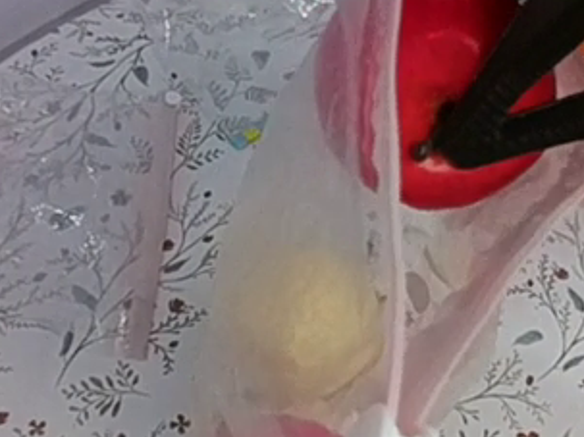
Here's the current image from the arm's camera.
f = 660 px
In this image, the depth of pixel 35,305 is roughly 43.9 centimeters.
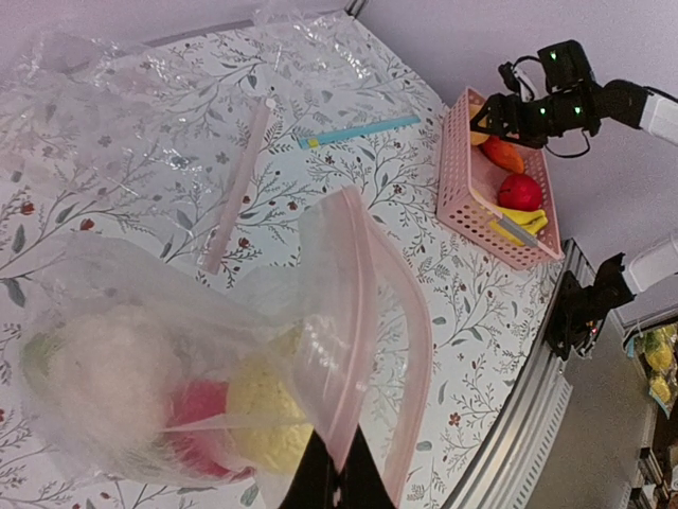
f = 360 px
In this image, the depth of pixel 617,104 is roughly 34.5 centimeters.
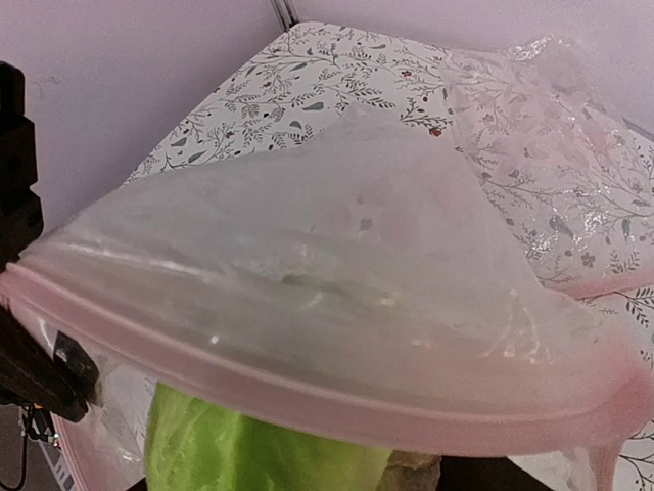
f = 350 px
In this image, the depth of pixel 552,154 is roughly 34.1 centimeters.
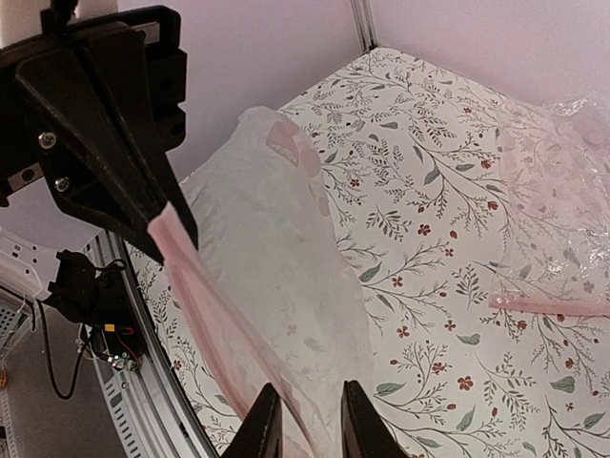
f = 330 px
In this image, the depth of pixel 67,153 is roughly 9.2 centimeters.
